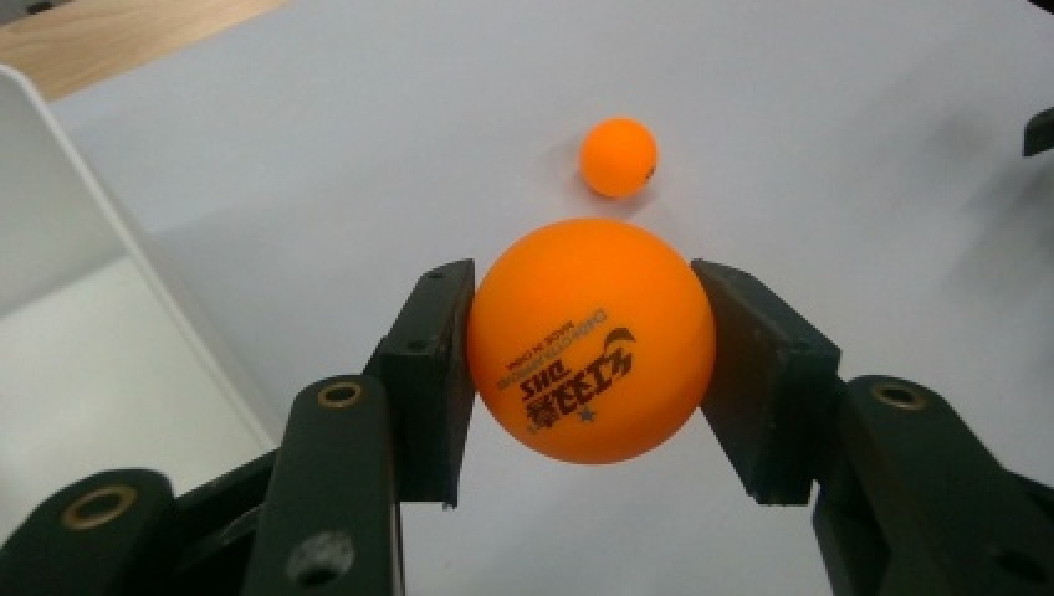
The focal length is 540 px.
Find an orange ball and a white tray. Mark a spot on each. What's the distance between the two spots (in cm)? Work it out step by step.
Orange ball: pixel (620, 150), depth ~ 26.6 cm
White tray: pixel (130, 396), depth ~ 22.3 cm
Gap in the image plane ~ 24.0 cm
Depth gap = 26.6 - 22.3 = 4.3 cm
Straight-line distance = sqrt(gap in the image plane**2 + depth gap**2) = sqrt(24.0**2 + 4.3**2) = 24.4 cm
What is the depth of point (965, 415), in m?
0.26
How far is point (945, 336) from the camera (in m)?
0.28
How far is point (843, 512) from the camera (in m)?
0.07
